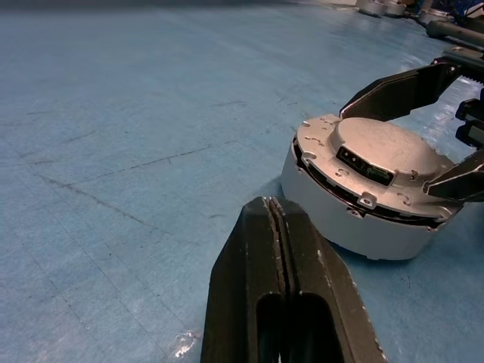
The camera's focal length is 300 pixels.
**The round silver-grey metal motor housing at pixel <355, 172> less wide than 4 centimetres?**
no

**Checking: how far is the round silver-grey metal motor housing at pixel <355, 172> from my camera right now, in centimeters? Digits only.**
14.3

